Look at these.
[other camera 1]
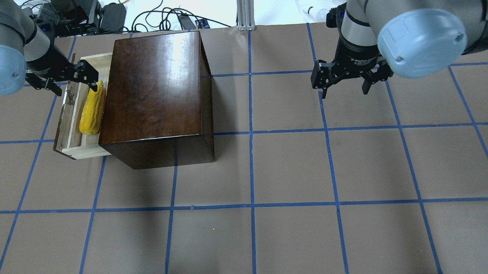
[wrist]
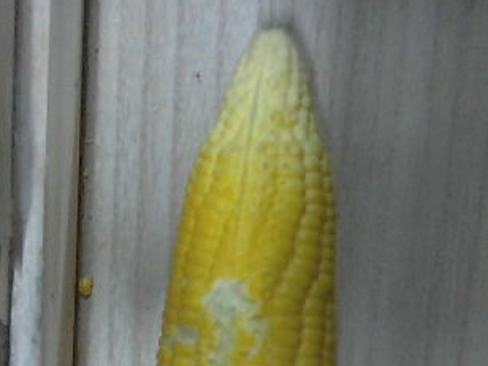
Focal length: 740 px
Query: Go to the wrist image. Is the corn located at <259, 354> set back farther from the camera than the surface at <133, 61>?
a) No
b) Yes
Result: a) No
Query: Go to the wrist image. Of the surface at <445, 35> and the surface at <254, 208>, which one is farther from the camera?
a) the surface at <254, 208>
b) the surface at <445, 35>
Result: b) the surface at <445, 35>
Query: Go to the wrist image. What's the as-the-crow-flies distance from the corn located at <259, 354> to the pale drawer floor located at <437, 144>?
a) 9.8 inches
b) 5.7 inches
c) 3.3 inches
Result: c) 3.3 inches
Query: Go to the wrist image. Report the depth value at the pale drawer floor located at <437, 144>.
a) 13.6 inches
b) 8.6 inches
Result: b) 8.6 inches
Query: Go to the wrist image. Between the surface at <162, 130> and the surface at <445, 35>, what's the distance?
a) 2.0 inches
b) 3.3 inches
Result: b) 3.3 inches
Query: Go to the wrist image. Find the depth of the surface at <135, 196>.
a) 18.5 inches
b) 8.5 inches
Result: b) 8.5 inches
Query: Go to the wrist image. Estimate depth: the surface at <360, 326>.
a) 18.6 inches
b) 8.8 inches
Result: b) 8.8 inches
